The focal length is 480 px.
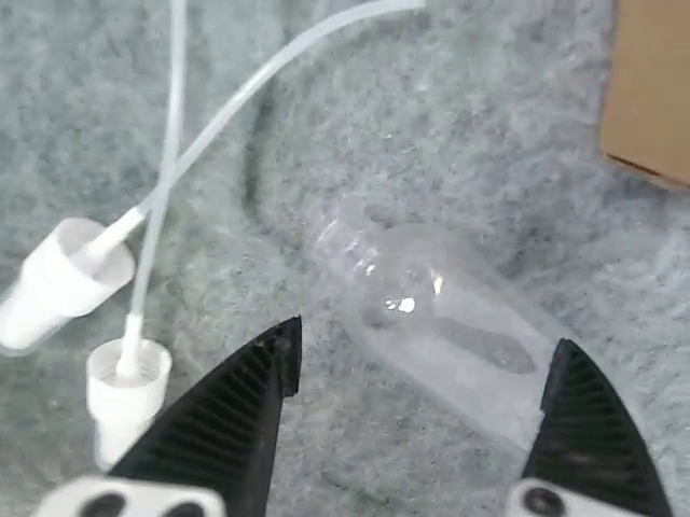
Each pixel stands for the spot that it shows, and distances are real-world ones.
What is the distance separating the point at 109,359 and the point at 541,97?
0.15 m

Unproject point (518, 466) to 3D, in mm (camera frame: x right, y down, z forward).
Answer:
(66, 84, 198)

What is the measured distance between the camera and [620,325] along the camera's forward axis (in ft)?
0.57

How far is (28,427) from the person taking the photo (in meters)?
0.17

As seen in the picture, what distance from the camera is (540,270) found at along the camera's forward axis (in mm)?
164

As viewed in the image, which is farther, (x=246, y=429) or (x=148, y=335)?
(x=148, y=335)

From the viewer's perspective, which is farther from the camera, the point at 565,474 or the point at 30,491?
the point at 30,491

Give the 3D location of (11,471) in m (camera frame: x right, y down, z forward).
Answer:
(-0.129, 0.079, 0.180)

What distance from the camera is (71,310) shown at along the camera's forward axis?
5.45 inches

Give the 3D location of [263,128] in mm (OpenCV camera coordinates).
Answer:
(-26, -38, 140)

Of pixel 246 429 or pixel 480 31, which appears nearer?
pixel 246 429

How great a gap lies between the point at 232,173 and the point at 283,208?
0.02 metres

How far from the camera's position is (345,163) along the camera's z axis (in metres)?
0.15

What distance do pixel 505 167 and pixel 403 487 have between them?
5.24 inches

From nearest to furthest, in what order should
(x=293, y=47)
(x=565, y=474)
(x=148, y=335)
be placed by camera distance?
1. (x=565, y=474)
2. (x=293, y=47)
3. (x=148, y=335)

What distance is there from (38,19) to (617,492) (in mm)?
164

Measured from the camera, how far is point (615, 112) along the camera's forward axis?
13.2 centimetres

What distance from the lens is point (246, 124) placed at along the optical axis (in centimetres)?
13.8

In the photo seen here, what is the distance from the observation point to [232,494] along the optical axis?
8.0 centimetres

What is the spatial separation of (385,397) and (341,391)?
0.055ft

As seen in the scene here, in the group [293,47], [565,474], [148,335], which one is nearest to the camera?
[565,474]

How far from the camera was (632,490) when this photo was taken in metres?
0.08
